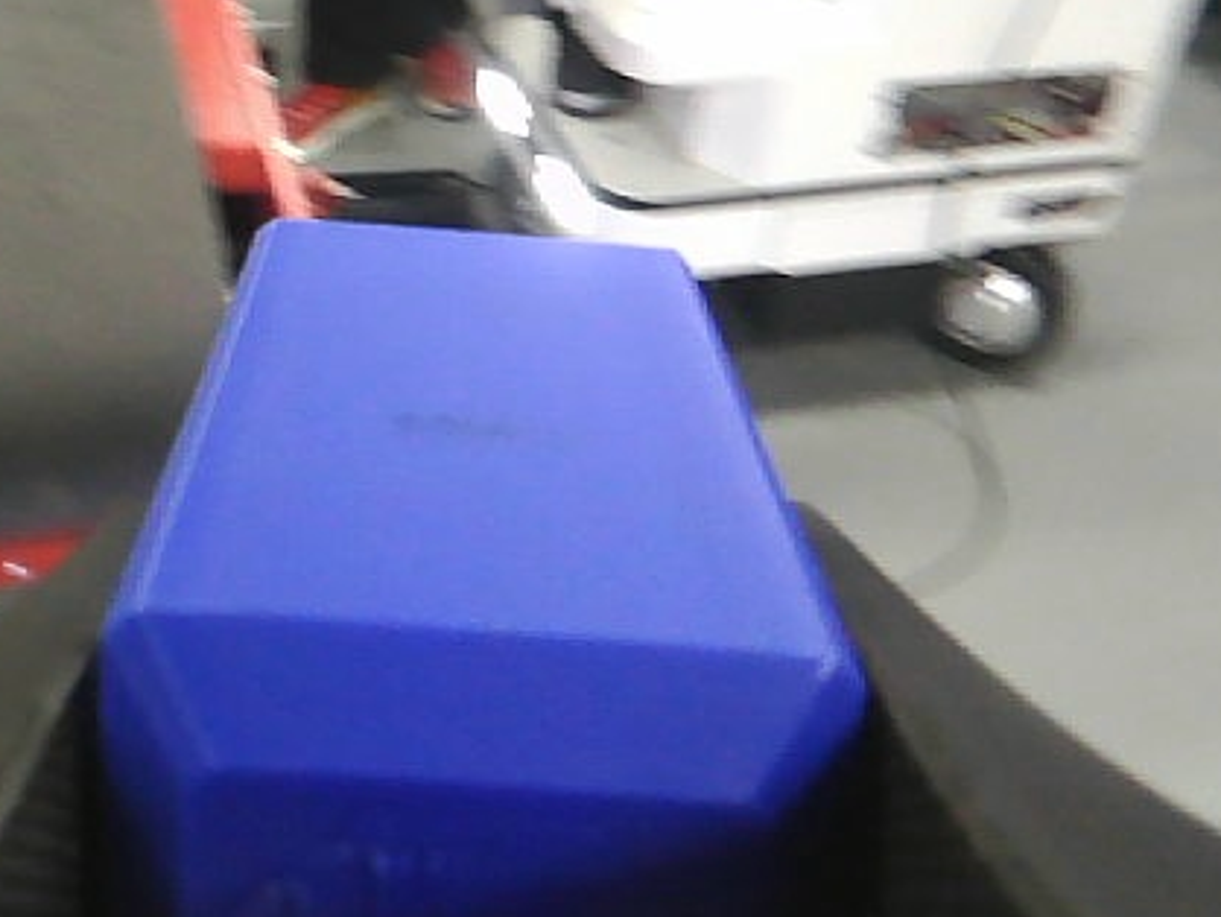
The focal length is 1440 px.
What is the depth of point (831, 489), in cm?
169.0
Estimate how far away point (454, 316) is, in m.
0.119
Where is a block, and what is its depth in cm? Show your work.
Position in the image: (471, 562)
Endpoints: (112, 608), (836, 608)
Size in the image = 836 − 112 = 724 px
Physical size ≈ 4.4 cm
Distance = focal length × physical size / size in the image = 1440 × 4.4 / 724 = 8.8 cm
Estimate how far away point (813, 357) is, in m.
1.909
